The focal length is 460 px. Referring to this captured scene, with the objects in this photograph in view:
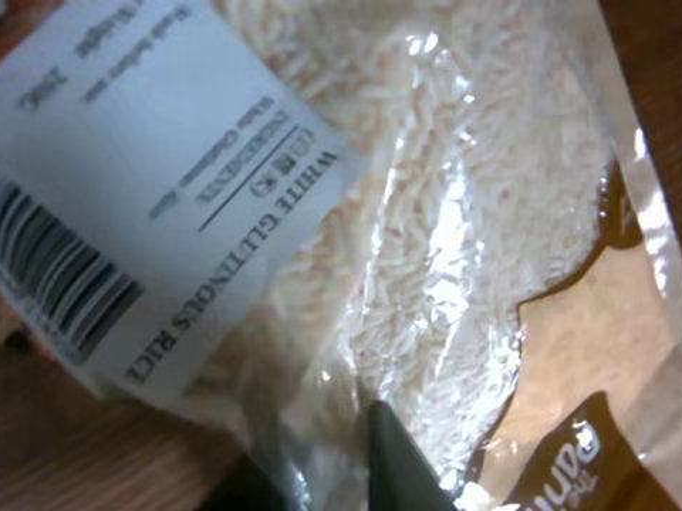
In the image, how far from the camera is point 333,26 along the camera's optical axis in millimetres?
89

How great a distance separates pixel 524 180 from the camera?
11.4cm

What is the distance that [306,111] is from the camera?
90 mm

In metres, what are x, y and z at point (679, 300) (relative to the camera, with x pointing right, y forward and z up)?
(0.112, 0.154, -0.015)

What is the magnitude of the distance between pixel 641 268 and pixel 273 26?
128 mm

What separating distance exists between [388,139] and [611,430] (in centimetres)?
12.7

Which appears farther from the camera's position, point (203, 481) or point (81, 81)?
point (203, 481)

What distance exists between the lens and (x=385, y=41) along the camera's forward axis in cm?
9.3

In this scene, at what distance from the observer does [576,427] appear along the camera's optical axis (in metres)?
0.145

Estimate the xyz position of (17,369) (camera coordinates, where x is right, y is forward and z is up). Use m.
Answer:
(-0.058, 0.081, -0.021)

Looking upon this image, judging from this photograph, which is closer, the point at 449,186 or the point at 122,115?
the point at 122,115

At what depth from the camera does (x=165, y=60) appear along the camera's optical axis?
0.255 ft

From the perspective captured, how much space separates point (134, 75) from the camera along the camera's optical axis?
0.076 meters

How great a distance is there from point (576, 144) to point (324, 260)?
0.075 m

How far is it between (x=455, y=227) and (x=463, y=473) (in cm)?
6.9

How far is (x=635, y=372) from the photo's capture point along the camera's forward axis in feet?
0.498

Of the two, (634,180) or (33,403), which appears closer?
(33,403)

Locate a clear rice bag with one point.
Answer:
(422, 243)
